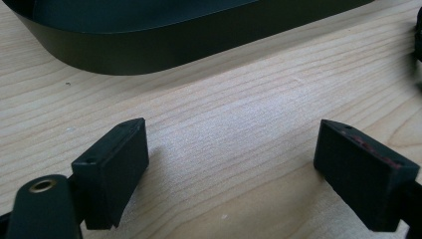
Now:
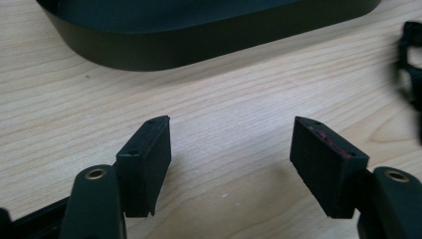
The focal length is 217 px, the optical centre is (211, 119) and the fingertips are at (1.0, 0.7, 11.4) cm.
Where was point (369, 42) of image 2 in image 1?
[381, 31]
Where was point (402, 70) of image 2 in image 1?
[418, 61]
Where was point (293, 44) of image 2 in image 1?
[295, 37]
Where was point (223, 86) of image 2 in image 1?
[219, 88]
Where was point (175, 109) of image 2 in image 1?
[166, 117]
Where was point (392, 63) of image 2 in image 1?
[408, 54]
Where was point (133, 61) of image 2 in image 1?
[118, 64]
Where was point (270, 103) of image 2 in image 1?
[272, 105]
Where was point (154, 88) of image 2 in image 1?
[143, 93]
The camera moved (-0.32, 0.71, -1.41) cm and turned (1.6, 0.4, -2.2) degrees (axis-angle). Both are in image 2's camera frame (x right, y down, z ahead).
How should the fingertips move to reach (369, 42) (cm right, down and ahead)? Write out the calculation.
Match in image 1: (381, 31)
Lens distortion: small
With the camera's turn undone = (381, 31) rotated by (-1.6, -0.4, 2.2) degrees = (380, 45)
Disparity in x = 380 - 369 = 11 px
Pixels from centre = 380 - 211 = 169 px
Depth = (focal length * move right - pixels from centre * move ahead) / disparity = (217 * (-0.32) - 169 * (-1.41)) / 11 = (-69.44 - (-238.29)) / 11 = 168.85 / 11 = 15.3 cm
Right of the camera ≈ 11.3 cm
Down from the camera ≈ -5.6 cm
From the fingertips = (right, down, depth) - fingertips = (11.3, -5.6, 15.3) - (1.0, 0.7, 11.4) = (10.3, -6.3, 3.9) cm
Between the fingers? no
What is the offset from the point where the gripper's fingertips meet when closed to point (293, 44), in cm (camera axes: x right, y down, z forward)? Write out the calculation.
Match in image 1: (295, 37)
Lens distortion: small
With the camera's turn undone = (295, 37) rotated by (-1.6, -0.4, 2.2) degrees = (295, 47)
Disparity in y = 47 - 44 = 3 px, too small to triangulate
Depth ≈ 15.8 cm
Right of the camera = (x - centre x) * depth / focal length = (293 - 211) * 15.8 / 217 = 6.0 cm
Down from the camera = (y - centre y) * depth / focal length = (44 - 119) * 15.8 / 217 = -5.5 cm
From the fingertips = (right, down, depth) - fingertips = (6.0, -5.5, 15.8) - (1.0, 0.7, 11.4) = (5.0, -6.2, 4.4) cm
Between the fingers? no
